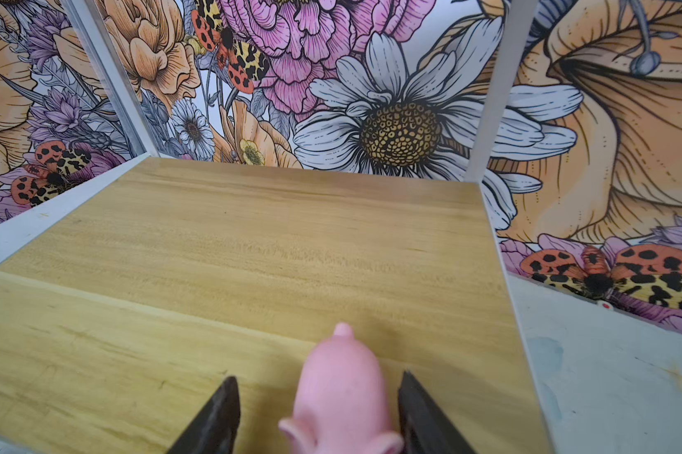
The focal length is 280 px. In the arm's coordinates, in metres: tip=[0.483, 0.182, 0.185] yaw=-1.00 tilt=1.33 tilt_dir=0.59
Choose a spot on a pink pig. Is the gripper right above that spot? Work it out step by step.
Pink pig: at (339, 430)
Spot straight below the gripper: (316, 391)
Offset right in the image ≈ 0.007 m
Offset up in the image ≈ -0.014 m
Image right, in the arm's axes = (cos(yaw), sin(yaw)) = (cos(-1.00), sin(-1.00)) = (0.540, -0.841)
Image up, in the arm's axes = (-sin(yaw), cos(yaw)) = (0.841, 0.540)
Move = offset right · image right + offset up · image up = 0.007 · (0.540, -0.841) + (-0.014) · (0.841, 0.540) = (-0.008, -0.013) m
New position = tip + move = (0.483, 0.182) + (-0.008, -0.013) = (0.475, 0.169) m
Length of the move = √((-0.008)² + (-0.013)²) = 0.015 m
Lined up (within 0.02 m)? 0.015 < 0.02, so yes
